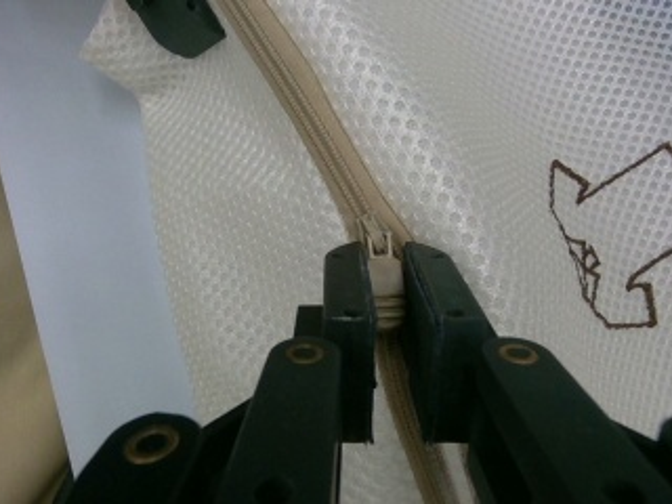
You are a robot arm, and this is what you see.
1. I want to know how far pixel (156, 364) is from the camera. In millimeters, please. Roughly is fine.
~150 mm
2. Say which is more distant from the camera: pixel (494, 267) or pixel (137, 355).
Pixel (137, 355)
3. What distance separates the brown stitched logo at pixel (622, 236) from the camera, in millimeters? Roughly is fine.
~157 mm
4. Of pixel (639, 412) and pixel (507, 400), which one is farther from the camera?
Pixel (639, 412)
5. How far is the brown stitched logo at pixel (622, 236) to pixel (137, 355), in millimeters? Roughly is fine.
~170 mm
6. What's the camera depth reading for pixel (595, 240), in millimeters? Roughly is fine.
~159 mm
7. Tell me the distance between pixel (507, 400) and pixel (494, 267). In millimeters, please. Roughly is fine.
~63 mm
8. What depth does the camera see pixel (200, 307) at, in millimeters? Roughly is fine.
~141 mm
